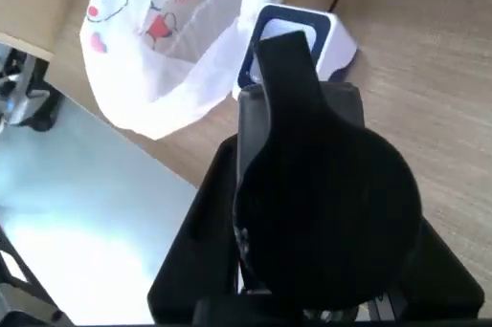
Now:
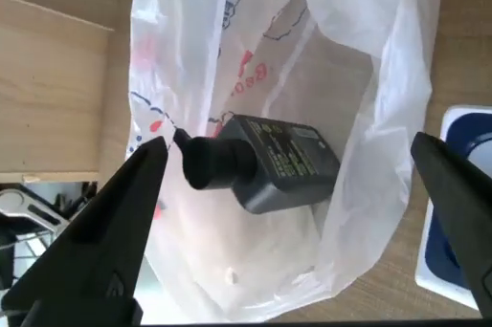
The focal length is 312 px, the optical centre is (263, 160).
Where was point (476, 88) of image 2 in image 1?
hidden
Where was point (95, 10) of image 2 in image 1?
out of view
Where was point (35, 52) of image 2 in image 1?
out of view
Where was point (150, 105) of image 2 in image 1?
out of view
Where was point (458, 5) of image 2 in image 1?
out of view
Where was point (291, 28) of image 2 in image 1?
out of view
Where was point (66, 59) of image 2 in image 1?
out of view
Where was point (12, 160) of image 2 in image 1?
out of view
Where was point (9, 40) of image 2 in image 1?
out of view
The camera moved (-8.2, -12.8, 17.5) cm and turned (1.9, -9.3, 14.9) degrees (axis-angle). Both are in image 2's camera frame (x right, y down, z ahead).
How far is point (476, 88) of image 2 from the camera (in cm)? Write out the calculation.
In image 1: hidden, so can't triangulate
Depth by eye ≈ 18.6 cm
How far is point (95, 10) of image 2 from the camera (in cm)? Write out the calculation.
In image 1: out of view, so can't triangulate
Depth by eye ≈ 49.6 cm
